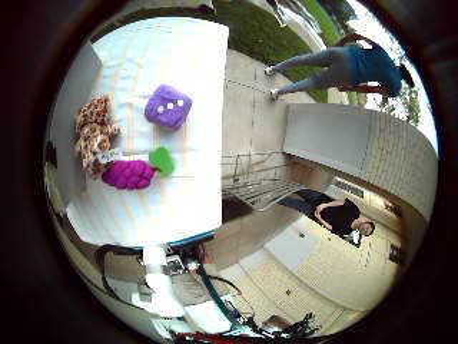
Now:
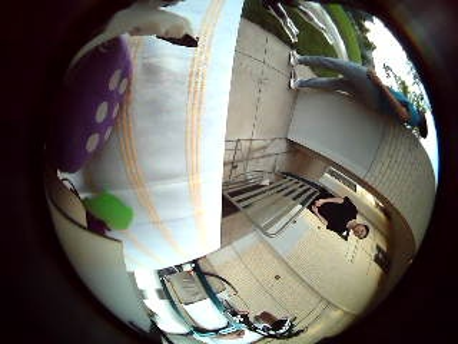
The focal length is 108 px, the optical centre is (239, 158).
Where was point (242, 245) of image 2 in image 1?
[250, 264]
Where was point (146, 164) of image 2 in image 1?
[190, 139]
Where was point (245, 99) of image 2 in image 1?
[242, 121]
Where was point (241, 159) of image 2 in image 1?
[242, 173]
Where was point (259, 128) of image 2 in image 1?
[256, 144]
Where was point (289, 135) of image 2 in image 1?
[285, 148]
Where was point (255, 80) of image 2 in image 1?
[249, 105]
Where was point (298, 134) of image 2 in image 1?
[292, 146]
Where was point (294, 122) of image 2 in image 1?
[287, 136]
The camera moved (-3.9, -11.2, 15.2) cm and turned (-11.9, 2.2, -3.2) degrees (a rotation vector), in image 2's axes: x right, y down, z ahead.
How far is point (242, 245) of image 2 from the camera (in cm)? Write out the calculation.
In image 1: (250, 264)
Lens distortion: too large to triangulate
Depth by eye ≈ 240.1 cm
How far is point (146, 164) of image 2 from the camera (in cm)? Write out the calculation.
In image 1: (190, 139)
Lens distortion: too large to triangulate
Depth by eye ≈ 8.3 cm
